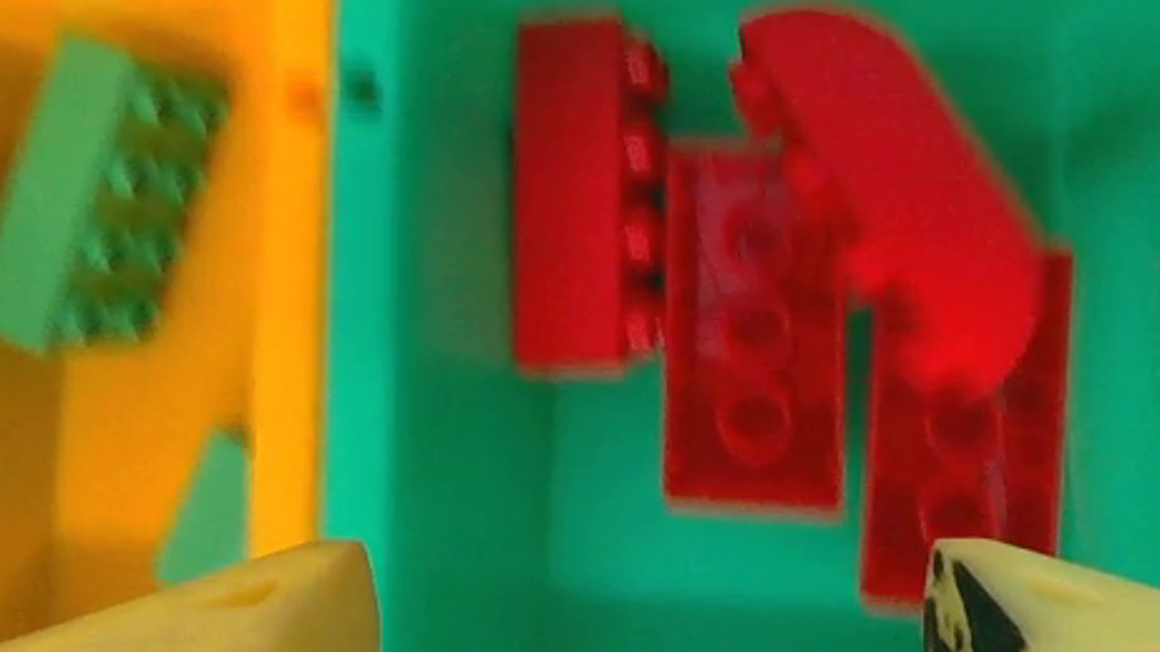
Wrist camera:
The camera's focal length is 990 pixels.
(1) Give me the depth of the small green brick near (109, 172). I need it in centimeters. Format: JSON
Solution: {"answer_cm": 19.8}
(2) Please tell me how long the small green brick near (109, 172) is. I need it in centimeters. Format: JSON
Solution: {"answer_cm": 6.2}
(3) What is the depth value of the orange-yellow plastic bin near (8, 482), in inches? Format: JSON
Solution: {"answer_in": 8.6}
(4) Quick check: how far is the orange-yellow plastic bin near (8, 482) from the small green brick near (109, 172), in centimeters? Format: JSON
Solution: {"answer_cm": 7.8}
